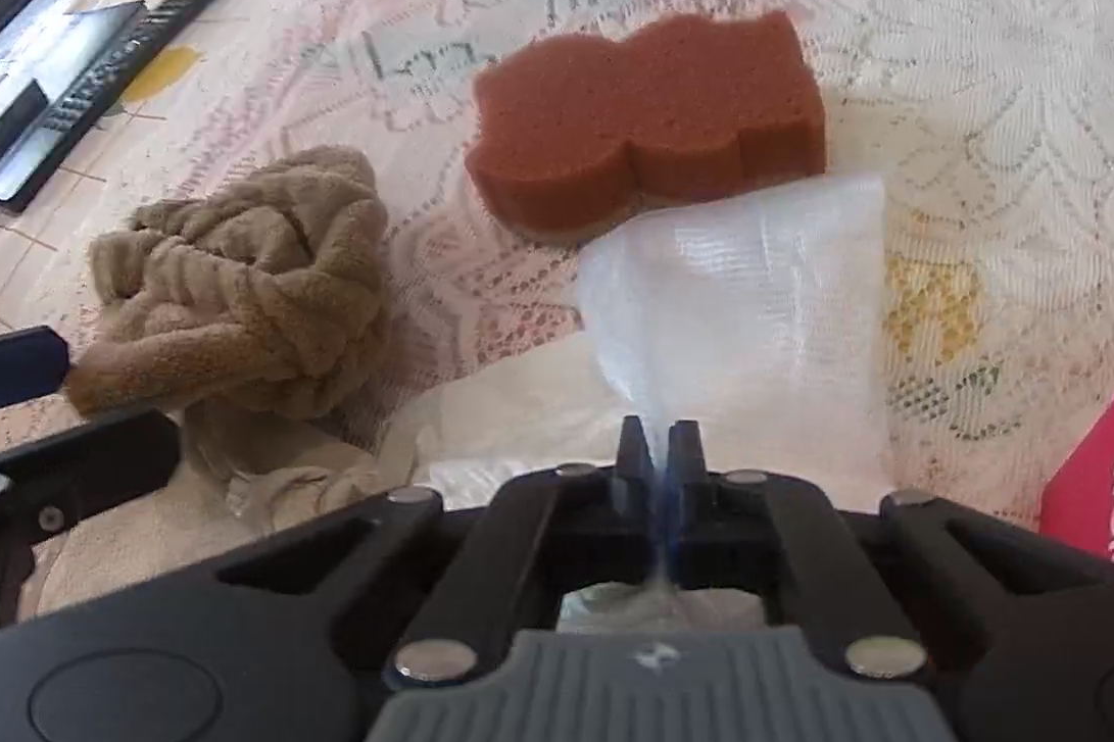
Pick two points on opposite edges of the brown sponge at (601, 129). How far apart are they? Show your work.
Real span ≈ 11.8 cm
Edges: (467, 168), (811, 69)
Span in the image = sqrt((811 - 467)^2 + (168 - 69)^2) = 358 px
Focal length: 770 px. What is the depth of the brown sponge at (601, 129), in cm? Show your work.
Depth = focal length * real span / span in the image = 770 * 11.8 / 358 = 25.4 cm
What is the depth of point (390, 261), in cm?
26.2
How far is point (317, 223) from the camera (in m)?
0.199
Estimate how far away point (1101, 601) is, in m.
0.059
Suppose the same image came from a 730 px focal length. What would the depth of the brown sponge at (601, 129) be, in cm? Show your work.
Depth = focal length * real span / span in the image = 730 * 11.8 / 358 = 24.1 cm
